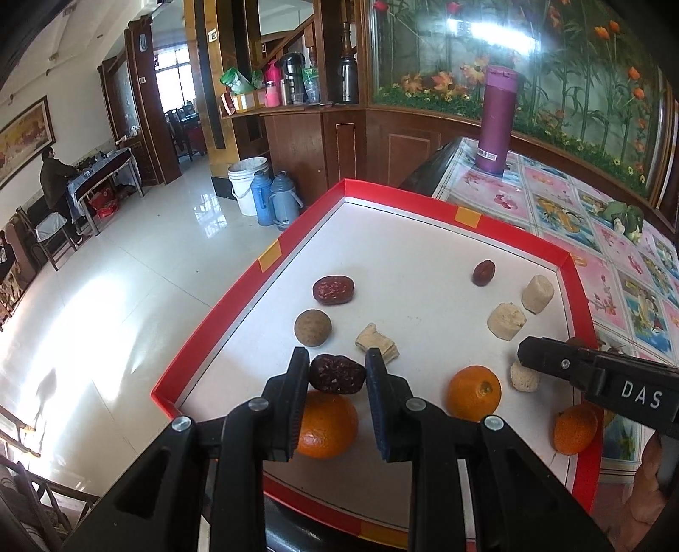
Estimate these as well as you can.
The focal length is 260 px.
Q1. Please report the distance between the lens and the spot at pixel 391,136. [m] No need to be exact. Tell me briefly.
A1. From where the picture was taken, the spot at pixel 391,136 is about 1.23 m away.

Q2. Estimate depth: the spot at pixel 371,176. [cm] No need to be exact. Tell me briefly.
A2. From the lens, the spot at pixel 371,176 is about 147 cm away.

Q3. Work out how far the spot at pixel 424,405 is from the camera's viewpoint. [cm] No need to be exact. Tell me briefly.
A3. In this image, the depth of the spot at pixel 424,405 is roughly 8 cm.

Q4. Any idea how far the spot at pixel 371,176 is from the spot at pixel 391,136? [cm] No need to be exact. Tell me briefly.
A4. Straight-line distance, the spot at pixel 371,176 to the spot at pixel 391,136: 29 cm.

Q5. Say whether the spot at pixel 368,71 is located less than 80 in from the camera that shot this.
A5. Yes

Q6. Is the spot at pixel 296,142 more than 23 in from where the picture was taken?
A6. Yes

